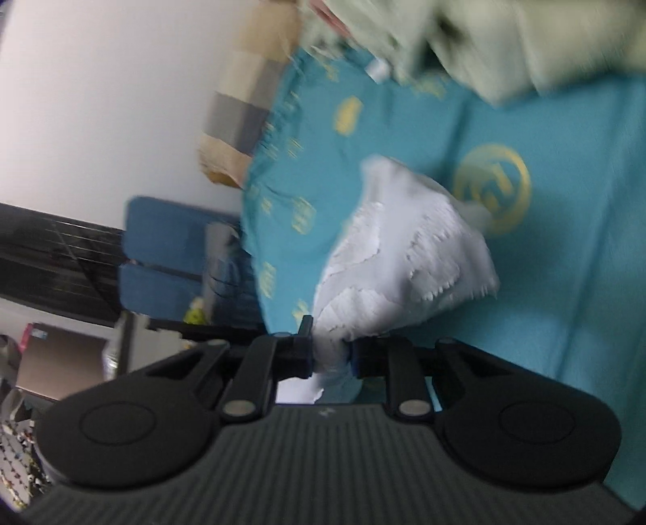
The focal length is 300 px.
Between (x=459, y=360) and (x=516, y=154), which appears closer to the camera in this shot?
(x=459, y=360)

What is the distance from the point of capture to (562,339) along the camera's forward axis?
0.14 metres

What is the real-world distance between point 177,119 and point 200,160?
0.782 feet

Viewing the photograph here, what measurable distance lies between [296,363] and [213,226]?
1.37 m

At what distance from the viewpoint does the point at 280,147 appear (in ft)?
2.49

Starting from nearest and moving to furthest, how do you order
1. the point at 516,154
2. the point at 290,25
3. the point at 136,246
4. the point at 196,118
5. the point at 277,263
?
the point at 516,154, the point at 277,263, the point at 290,25, the point at 196,118, the point at 136,246

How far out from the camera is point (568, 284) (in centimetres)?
14.8

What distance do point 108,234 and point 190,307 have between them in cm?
63.2

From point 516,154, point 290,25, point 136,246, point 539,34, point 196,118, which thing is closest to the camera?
point 539,34

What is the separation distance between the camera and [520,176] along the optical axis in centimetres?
19.6

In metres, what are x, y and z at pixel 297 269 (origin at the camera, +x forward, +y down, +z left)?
(0.530, 0.034, 0.055)

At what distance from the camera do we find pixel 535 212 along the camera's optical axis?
0.18m

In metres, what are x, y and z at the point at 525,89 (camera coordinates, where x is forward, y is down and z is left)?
(0.180, -0.131, -0.160)

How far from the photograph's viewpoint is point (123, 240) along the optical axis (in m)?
1.30

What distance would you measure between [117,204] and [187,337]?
857mm

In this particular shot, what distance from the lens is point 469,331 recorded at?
21.0cm

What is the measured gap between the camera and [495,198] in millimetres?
213

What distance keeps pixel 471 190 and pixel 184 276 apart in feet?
5.07

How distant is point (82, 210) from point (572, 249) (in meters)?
1.77

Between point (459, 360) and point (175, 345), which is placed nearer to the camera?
point (459, 360)

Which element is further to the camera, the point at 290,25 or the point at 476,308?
the point at 290,25

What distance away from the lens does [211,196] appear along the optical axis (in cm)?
137.2

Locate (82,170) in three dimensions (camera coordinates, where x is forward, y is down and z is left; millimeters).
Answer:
(1052, -388, 1190)
